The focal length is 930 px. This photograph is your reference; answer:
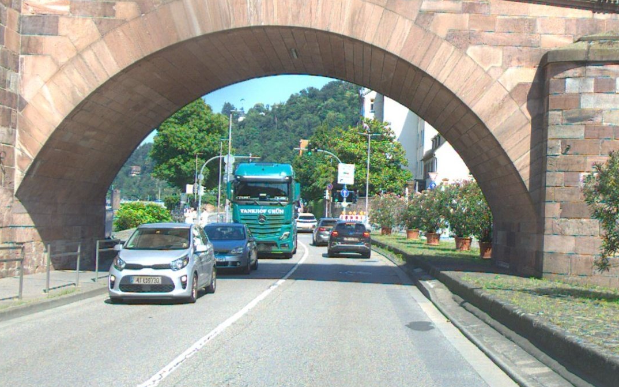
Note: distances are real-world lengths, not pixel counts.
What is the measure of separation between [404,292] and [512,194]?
3921 mm

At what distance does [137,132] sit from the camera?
26.9 m

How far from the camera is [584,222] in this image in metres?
19.3

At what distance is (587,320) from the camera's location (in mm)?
11051

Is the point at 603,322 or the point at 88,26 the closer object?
the point at 603,322

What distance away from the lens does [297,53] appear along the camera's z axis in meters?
24.4

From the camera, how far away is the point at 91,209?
27221 millimetres

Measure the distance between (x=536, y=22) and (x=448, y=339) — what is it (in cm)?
1013

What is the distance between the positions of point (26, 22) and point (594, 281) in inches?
534

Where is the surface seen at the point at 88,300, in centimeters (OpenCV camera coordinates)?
(-428, 198, 1829)

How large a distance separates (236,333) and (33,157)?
1008 cm

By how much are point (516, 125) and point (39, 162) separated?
35.6ft

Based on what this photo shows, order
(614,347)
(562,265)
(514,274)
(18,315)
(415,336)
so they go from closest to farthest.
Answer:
1. (614,347)
2. (415,336)
3. (18,315)
4. (562,265)
5. (514,274)

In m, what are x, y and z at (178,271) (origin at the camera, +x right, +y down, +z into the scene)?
(-2.46, 1.41, 17.60)

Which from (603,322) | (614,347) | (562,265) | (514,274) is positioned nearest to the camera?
(614,347)

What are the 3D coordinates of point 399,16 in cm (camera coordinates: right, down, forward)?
(201, -376, 2080)

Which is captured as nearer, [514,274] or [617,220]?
[617,220]

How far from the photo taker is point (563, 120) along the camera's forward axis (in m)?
19.7

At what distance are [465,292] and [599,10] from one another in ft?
23.6

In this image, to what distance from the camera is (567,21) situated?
67.5 ft

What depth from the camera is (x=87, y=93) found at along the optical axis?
21.2m

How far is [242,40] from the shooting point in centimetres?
2232

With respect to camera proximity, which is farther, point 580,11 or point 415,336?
point 580,11
